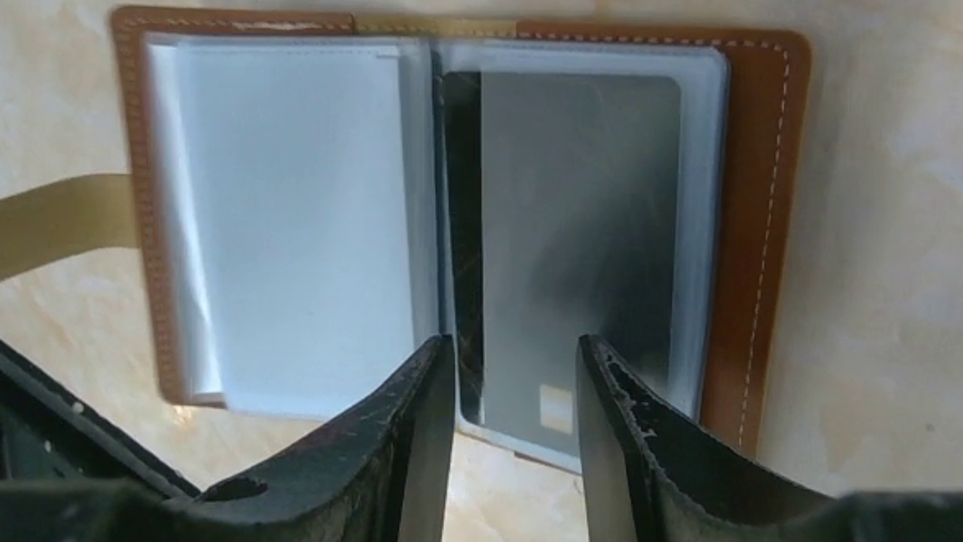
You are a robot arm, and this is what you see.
Operator: how far left-right is the card holder seen at (x=245, y=288) relative to the hand
Measure in cm. No need to be exact.
Robot: 7 centimetres to the left.
Operator: Report the depth value at the tan strap seen at (x=61, y=220). Measure in cm. No need to be exact.
Robot: Roughly 18 centimetres.
Operator: Range to the card holder seen at (x=245, y=288)? Measure in cm. No need to be exact.
Robot: Roughly 18 centimetres.
